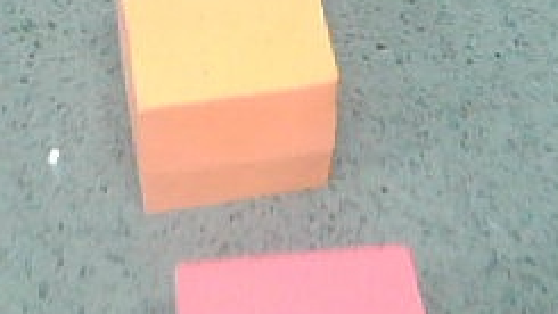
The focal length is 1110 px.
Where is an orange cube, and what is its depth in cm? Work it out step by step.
Pixel: (231, 76)
Opposite edges: (125, 82), (330, 52)
Span in pixels = √((330 - 125)² + (82 - 52)²) = 207 px
True span ≈ 5.9 cm
Distance = focal length × true span / span in pixels = 1110 × 5.9 / 207 = 31.6 cm
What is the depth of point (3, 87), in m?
0.383
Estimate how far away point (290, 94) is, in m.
0.311
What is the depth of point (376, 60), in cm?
39.2
